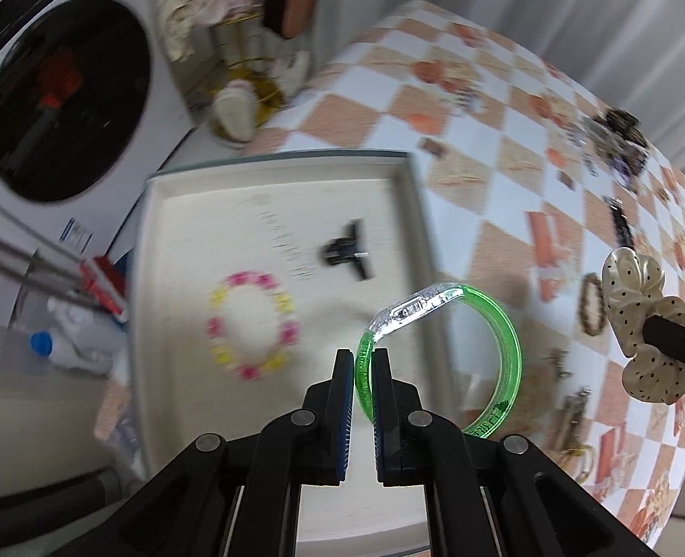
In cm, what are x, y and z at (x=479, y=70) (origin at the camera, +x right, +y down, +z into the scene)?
(18.5, -29.1, 32.4)

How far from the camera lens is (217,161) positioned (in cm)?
20.7

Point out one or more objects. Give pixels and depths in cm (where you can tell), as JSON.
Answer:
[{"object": "cream tray", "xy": [280, 172], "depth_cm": 22.6}, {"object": "washing machine", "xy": [62, 98]}, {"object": "scrunchie", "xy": [643, 317]}]

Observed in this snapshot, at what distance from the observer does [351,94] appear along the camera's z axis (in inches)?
11.03

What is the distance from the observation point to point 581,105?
0.34 metres

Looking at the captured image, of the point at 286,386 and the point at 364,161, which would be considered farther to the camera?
the point at 364,161

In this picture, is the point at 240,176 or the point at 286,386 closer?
the point at 286,386

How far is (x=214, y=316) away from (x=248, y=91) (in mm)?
762

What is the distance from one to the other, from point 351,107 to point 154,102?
0.75 metres

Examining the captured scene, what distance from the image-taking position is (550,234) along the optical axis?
25.3cm

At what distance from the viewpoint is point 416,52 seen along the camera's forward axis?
0.32 meters

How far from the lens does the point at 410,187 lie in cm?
22.2

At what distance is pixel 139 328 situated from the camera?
0.18 metres

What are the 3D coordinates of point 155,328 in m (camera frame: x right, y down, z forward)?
(-0.141, 0.037, 0.198)

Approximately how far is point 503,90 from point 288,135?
0.980 ft

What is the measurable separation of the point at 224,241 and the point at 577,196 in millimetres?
376

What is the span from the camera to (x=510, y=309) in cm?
22.8

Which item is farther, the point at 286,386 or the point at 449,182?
the point at 449,182
